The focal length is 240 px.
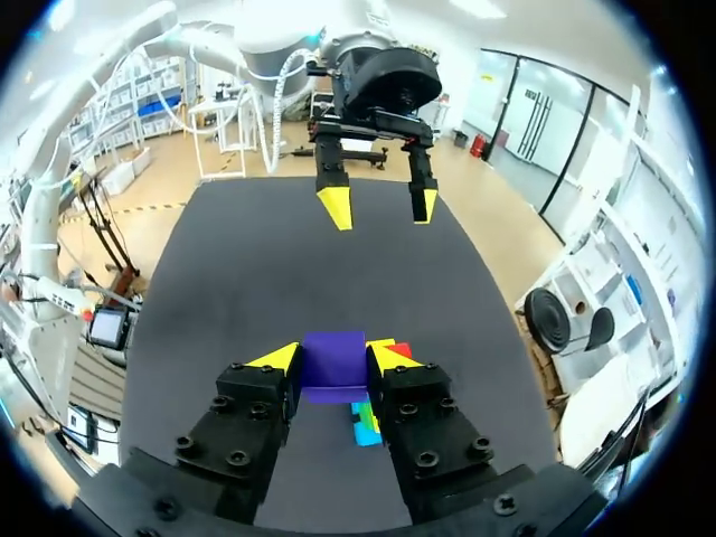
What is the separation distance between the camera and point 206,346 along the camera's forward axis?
0.906 ft

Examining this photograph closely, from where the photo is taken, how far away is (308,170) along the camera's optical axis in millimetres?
2256

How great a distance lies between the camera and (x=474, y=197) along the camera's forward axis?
92.64 inches

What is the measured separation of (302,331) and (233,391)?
25.9cm

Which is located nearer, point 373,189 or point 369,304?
point 369,304

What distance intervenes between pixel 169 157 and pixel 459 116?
5122mm

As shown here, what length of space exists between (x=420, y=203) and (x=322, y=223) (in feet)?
0.907

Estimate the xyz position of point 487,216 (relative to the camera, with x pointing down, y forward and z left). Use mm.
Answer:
(-458, 2112, -1507)

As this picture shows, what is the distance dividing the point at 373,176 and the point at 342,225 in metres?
2.311

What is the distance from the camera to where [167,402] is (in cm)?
20.6

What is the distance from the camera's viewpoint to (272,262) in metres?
0.394

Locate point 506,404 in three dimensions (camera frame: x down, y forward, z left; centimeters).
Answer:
(22.8, 25.4, -25.8)

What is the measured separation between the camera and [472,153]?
3.623 meters

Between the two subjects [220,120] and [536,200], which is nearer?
[220,120]

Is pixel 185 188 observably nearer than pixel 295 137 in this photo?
Yes

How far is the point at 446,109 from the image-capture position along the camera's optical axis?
356.1cm

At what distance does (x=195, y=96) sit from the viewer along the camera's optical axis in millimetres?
2591
